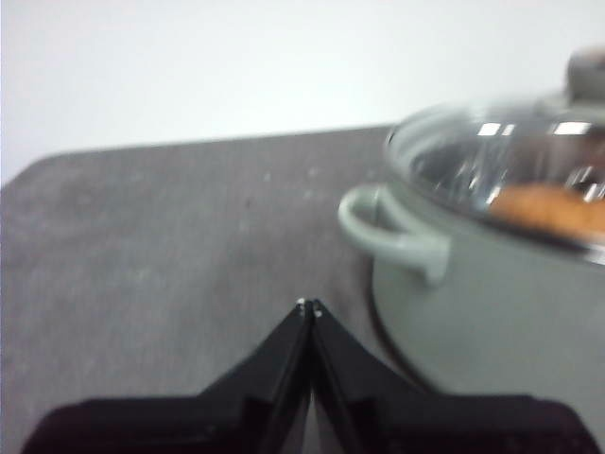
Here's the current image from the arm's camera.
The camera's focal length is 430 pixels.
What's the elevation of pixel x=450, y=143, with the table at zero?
4.7 inches
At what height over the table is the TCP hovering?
5.6 inches
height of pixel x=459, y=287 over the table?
4.0 inches
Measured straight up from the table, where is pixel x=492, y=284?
4.3 inches
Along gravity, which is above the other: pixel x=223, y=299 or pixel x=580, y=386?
Pixel x=580, y=386
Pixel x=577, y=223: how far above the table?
4.0 inches
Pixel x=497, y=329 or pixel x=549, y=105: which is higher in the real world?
Pixel x=549, y=105
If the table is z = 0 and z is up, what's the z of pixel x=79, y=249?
0.0 inches
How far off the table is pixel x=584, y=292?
4.8 inches
